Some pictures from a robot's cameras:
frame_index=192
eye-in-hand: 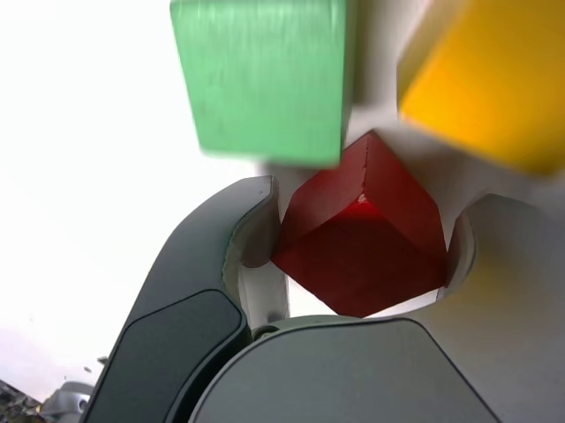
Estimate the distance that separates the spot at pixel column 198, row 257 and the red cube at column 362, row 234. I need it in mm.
About 45 millimetres, straight-line.
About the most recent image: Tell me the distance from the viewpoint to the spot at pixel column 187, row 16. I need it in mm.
Roughly 78 millimetres.
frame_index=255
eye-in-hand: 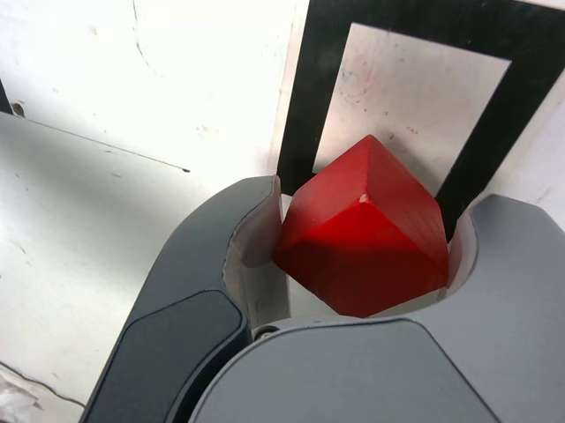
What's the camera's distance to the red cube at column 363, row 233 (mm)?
Looks like 99 millimetres.
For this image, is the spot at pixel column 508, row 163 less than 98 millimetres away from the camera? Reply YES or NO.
NO
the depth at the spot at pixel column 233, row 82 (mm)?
I'd say 161 millimetres.
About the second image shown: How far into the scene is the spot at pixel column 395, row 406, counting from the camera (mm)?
It's roughly 48 millimetres from the lens.
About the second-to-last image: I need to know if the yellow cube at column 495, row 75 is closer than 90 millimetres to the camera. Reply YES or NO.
YES
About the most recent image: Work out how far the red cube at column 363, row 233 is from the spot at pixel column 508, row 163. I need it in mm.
About 94 millimetres.
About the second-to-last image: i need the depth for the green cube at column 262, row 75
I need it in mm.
Depth: 82 millimetres.
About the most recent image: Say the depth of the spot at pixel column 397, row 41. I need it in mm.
Estimated at 133 millimetres.
